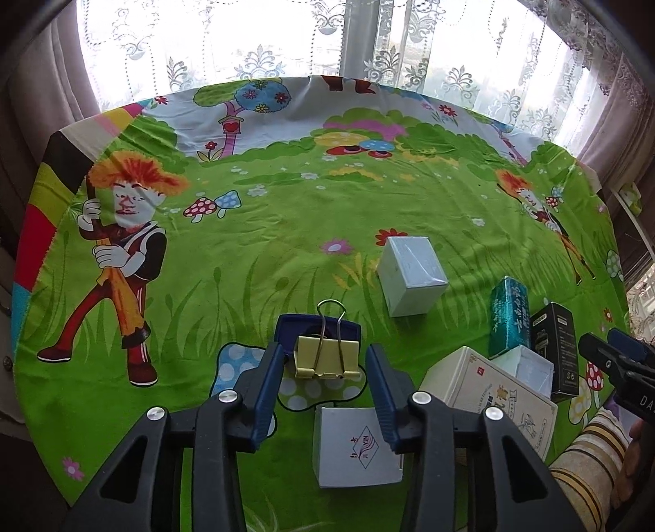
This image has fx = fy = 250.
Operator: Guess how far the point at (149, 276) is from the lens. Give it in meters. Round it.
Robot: 0.19 meters
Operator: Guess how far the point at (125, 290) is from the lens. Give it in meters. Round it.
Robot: 0.17 meters
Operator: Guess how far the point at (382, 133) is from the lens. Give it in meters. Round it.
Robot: 0.36 meters
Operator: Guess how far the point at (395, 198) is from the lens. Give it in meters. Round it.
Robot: 0.26 meters
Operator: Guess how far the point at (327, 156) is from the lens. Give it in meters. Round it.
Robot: 0.30 meters
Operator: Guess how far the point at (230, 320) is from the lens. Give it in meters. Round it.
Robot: 0.17 meters
